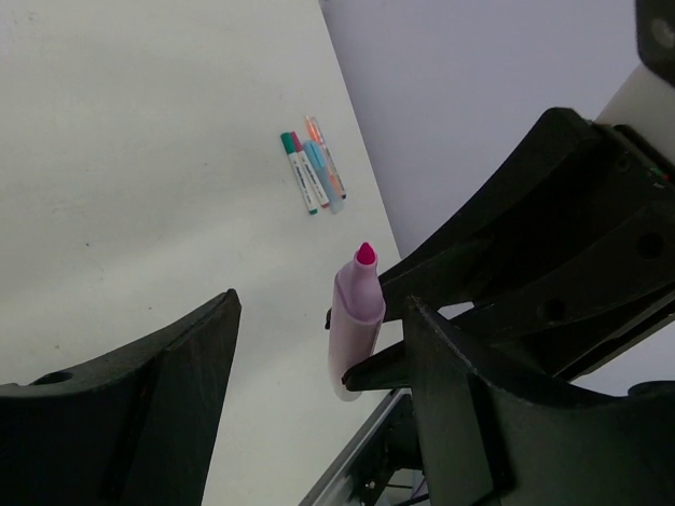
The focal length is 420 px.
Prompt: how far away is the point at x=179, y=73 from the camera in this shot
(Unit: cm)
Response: 47.8 centimeters.

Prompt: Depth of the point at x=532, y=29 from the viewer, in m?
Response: 0.658 meters.

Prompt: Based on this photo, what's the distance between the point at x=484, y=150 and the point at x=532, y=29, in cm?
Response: 19.6 centimeters.

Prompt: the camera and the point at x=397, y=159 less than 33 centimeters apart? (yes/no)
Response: No.

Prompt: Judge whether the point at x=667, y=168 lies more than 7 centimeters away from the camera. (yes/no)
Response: Yes.

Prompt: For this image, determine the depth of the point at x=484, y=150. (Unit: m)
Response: 0.740 meters.

